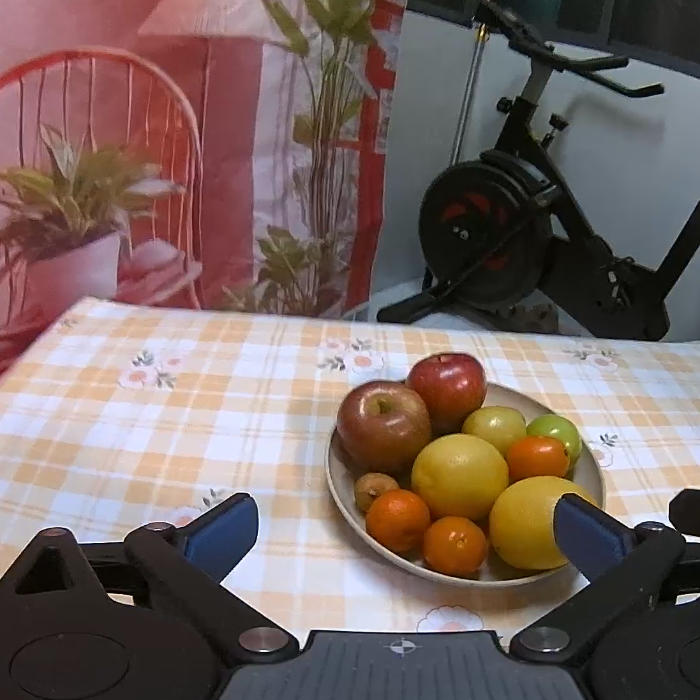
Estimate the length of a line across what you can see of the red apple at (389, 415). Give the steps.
Real span ≈ 6.0 cm
Edges: (356, 462), (409, 389)
Span in the image = √((409 - 356)² + (462 - 389)²) = 90 px
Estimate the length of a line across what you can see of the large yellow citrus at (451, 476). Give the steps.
Real span ≈ 5.9 cm
Edges: (411, 474), (508, 479)
Span in the image = √((508 - 411)² + (479 - 474)²) = 97 px
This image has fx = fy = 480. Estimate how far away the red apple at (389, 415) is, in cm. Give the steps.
Distance = focal length · real span / span in the image = 480 · 6.0 / 90 = 32.0 cm
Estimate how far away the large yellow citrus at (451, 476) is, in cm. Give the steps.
Distance = focal length · real span / span in the image = 480 · 5.9 / 97 = 29.2 cm
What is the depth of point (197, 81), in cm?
51.4
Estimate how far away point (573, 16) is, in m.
1.256
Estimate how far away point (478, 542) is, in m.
0.251
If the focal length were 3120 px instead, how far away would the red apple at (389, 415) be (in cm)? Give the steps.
Distance = focal length · real span / span in the image = 3120 · 6.0 / 90 = 208.0 cm
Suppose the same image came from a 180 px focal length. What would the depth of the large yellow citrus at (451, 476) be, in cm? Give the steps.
Distance = focal length · real span / span in the image = 180 · 5.9 / 97 = 10.9 cm
